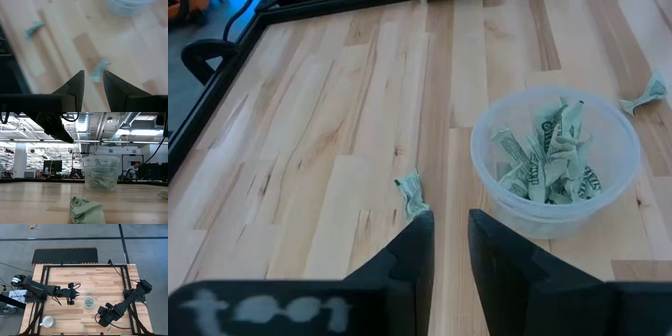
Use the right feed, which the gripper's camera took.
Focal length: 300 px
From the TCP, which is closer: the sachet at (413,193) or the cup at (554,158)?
closer: the cup

